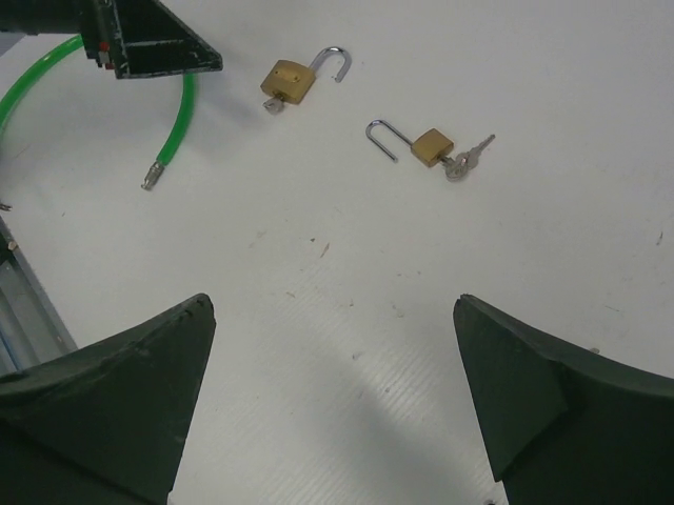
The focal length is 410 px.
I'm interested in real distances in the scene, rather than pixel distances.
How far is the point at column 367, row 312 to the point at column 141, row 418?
roughly 25.6 cm
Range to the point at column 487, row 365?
Close to 11.8 cm.
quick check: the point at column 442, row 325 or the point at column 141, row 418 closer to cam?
The point at column 141, row 418, by the look of it.
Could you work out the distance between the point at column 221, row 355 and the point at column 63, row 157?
Around 34.1 cm.
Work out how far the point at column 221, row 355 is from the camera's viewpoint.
35.7 cm or so.
